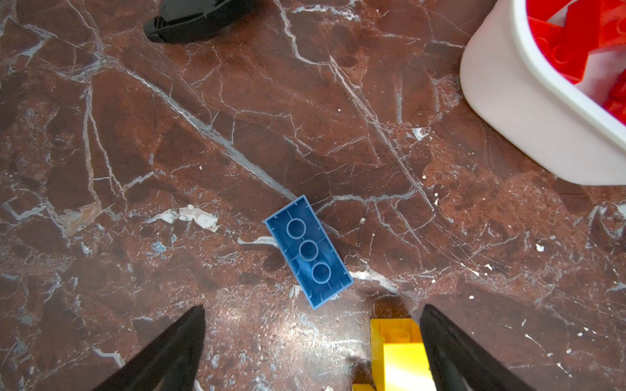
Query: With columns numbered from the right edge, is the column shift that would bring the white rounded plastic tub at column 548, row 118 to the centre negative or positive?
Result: Positive
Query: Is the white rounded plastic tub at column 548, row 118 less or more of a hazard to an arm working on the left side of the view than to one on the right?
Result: Less
